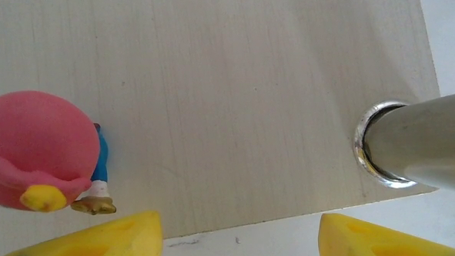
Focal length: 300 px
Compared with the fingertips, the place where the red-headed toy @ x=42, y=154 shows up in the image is higher.
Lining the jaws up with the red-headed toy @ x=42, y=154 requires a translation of 42 mm to the left and 36 mm up.
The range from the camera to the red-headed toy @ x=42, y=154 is 64 mm.
